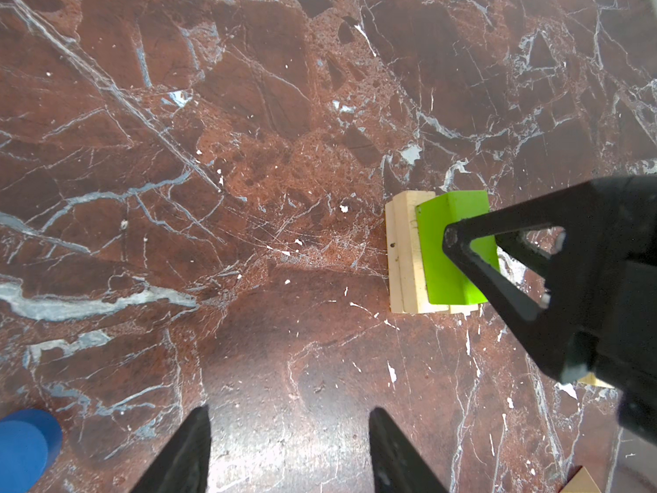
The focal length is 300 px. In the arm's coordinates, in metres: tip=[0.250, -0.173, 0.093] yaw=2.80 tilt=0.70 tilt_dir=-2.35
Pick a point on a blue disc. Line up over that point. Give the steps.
Blue disc: pixel (5, 455)
Spot straight below the gripper: (239, 374)
Offset right in the image ≈ -0.100 m
Offset up in the image ≈ -0.022 m
Image right, in the arm's axes = (cos(yaw), sin(yaw)) = (cos(2.80), sin(2.80)) = (-0.942, 0.335)
Image up, in the arm's axes = (-sin(yaw), cos(yaw)) = (-0.335, -0.942)
Move = offset right · image right + offset up · image up = -0.100 · (-0.942, 0.335) + (-0.022) · (-0.335, -0.942) = (0.102, -0.013) m
New position = tip + move = (0.250, -0.173) + (0.102, -0.013) = (0.352, -0.186) m
Length of the move = √(0.102² + (-0.013)²) = 0.103 m
Lined up to begin with (within 0.02 m)? 0.103 ≥ 0.02, so no
